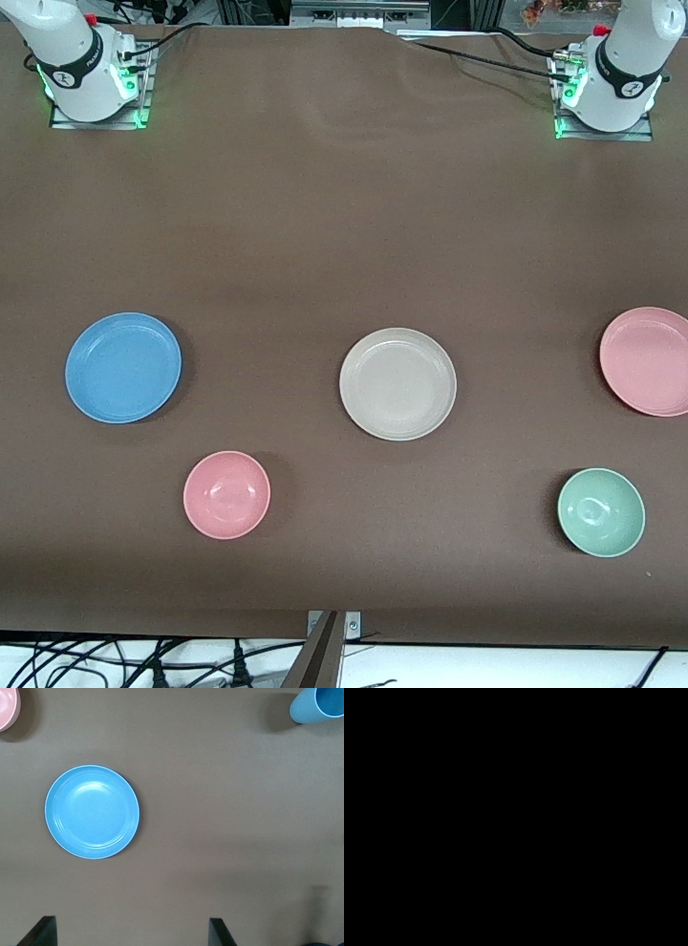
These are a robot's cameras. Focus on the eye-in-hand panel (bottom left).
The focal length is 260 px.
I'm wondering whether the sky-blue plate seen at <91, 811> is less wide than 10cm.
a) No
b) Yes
a) No
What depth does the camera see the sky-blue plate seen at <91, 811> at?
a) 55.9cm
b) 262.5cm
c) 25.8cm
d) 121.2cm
a) 55.9cm
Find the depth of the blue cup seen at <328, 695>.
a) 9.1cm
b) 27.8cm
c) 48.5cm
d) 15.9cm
c) 48.5cm
